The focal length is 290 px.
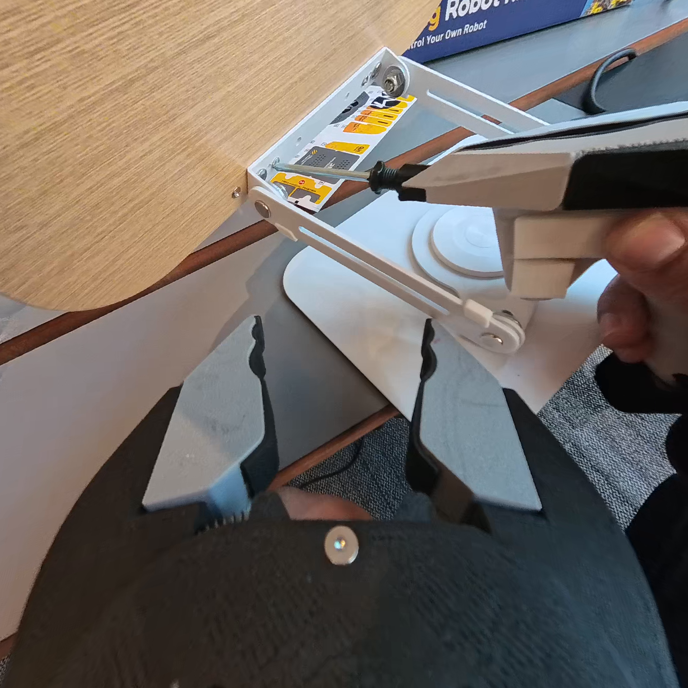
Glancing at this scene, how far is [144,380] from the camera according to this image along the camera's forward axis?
0.175m

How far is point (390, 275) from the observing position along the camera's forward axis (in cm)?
14.0

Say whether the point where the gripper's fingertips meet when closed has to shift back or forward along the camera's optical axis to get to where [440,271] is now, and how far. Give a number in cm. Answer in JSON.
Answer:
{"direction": "forward", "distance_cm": 2.3}

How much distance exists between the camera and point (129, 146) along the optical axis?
0.280 ft

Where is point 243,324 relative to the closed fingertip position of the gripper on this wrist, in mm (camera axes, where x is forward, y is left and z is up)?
(-32, 41, -7)

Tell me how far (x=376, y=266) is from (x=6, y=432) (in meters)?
0.234

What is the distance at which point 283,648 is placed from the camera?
40 mm

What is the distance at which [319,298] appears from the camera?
18.3 cm

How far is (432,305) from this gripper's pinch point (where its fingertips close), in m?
0.045

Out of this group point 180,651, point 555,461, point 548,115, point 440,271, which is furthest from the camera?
point 548,115

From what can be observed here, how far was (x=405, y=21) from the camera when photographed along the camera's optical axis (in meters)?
0.192

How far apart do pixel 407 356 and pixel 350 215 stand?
12.7 cm

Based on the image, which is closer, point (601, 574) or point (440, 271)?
point (601, 574)

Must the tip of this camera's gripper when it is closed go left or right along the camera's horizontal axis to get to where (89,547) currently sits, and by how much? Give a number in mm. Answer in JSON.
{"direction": "left", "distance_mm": 46}

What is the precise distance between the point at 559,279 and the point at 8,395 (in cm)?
31.0

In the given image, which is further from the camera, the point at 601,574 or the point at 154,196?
the point at 154,196

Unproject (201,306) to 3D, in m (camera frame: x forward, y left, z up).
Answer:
(0.197, 0.097, 0.026)

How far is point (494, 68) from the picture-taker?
296 millimetres

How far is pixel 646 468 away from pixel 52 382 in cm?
106.1

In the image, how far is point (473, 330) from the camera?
0.138 metres

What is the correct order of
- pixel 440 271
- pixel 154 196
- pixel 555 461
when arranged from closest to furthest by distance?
pixel 555 461 → pixel 154 196 → pixel 440 271

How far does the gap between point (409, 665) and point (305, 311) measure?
159 mm

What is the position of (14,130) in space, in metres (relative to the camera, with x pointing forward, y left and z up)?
(0.061, 0.070, 0.045)

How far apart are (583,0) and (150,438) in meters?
0.541

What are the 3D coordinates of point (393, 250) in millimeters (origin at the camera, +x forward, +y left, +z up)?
(193, -33, 63)

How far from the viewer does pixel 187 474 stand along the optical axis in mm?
65

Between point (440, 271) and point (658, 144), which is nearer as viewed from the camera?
point (658, 144)
